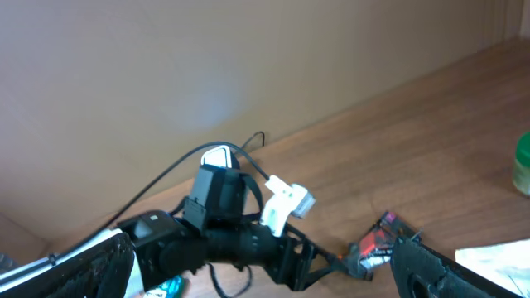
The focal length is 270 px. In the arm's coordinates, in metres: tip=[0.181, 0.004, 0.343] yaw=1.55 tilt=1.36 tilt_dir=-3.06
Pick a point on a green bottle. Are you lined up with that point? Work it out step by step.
Green bottle: at (522, 166)
Spot straight below the gripper: below the image
Offset right in the image ~ 0.250 m
Offset up in the image ~ 0.222 m
Image right, in the arm's axes = (cos(yaw), sin(yaw)) = (cos(1.55), sin(1.55)) = (0.021, 1.000)
Image up, in the arm's axes = (-sin(yaw), cos(yaw)) = (-1.000, 0.021)
Move = offset right * image right + offset up * image up = 0.250 * (0.021, 1.000) + 0.222 * (-1.000, 0.021) = (-0.217, 0.255) m
Target = tip + move = (0.181, 0.004) + (-0.217, 0.255) = (-0.036, 0.259) m
Length of the move = sqrt((-0.217)**2 + 0.255**2) = 0.335 m
Lined up (within 0.02 m)? 0.335 >= 0.02, so no
